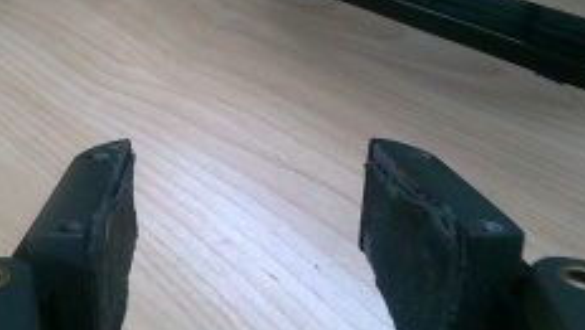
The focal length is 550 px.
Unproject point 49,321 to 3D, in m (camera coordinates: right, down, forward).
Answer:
(-0.031, 0.020, 0.067)

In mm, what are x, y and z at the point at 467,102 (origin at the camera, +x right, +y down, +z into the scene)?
(77, -28, 260)

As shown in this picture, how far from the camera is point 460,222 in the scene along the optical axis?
0.252 ft

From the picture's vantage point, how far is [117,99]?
281 millimetres

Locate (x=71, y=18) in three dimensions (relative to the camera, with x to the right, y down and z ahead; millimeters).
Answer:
(-137, -91, 323)

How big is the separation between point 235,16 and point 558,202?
0.602 ft

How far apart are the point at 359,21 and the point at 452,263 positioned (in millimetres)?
236

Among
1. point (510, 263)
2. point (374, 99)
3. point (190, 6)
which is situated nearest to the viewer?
point (510, 263)

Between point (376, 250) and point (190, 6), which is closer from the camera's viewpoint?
point (376, 250)

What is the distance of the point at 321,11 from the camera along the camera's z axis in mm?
302

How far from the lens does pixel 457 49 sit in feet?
0.913

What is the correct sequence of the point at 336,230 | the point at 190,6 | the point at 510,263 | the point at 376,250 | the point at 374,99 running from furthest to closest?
the point at 190,6 > the point at 374,99 > the point at 336,230 > the point at 376,250 > the point at 510,263

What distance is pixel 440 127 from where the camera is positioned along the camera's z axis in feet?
0.832

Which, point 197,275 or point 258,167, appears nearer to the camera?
point 197,275

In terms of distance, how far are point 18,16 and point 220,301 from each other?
239 millimetres

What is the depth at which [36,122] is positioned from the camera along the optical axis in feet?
0.912

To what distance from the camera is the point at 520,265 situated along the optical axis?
77mm

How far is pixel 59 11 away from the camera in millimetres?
328

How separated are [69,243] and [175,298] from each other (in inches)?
6.26

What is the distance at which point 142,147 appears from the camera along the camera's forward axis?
261mm

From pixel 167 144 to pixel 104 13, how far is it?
116 millimetres
